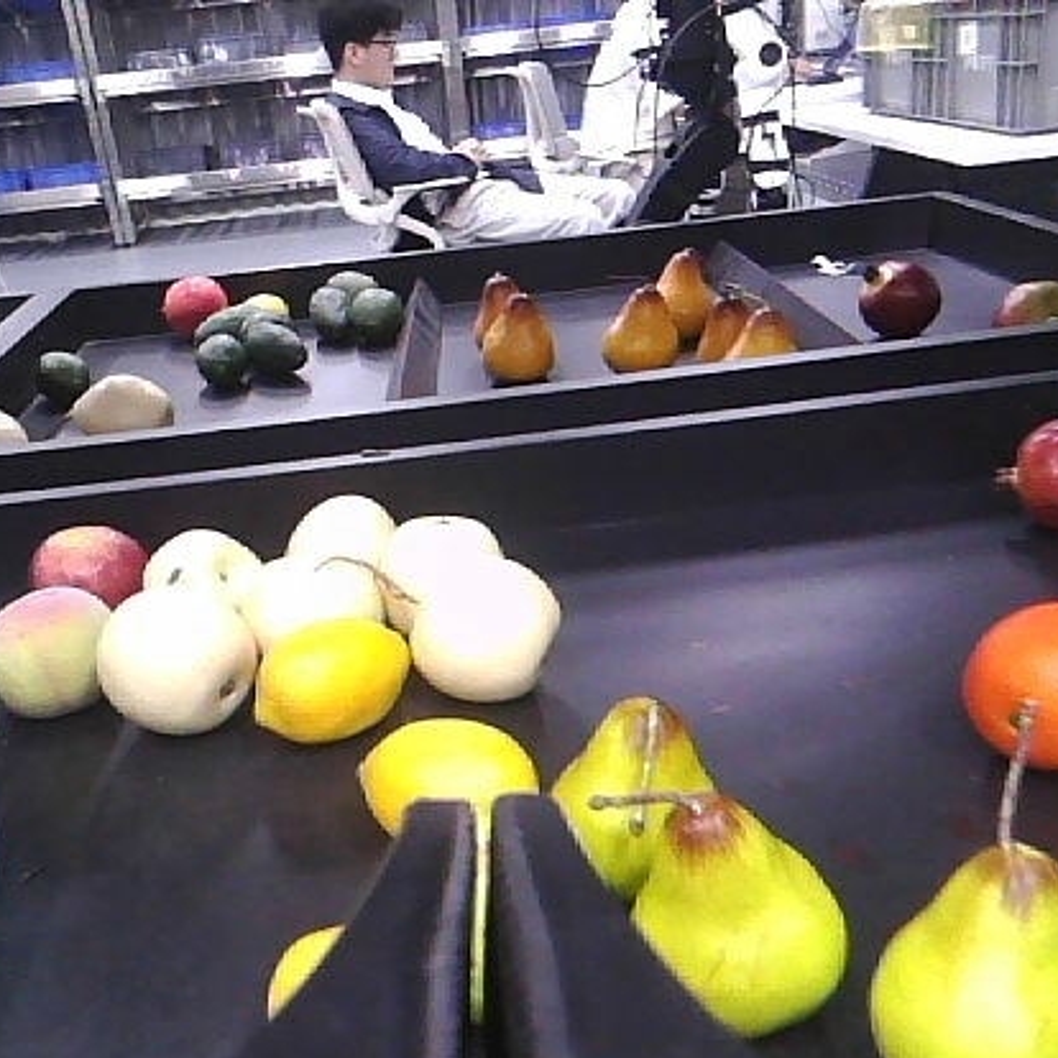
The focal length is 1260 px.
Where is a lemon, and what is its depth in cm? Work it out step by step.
Pixel: (333, 675)
Edge pixels: (256, 679), (405, 679)
Size in the image = 405 - 256 = 149 px
Actual size ≈ 7.9 cm
Depth = focal length × actual size / size in the image = 1260 × 7.9 / 149 = 66.8 cm
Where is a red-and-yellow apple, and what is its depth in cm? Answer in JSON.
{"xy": [100, 560], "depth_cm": 80.6}
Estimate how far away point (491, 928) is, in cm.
10.4
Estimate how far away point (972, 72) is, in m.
2.251
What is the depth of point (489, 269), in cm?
165.3
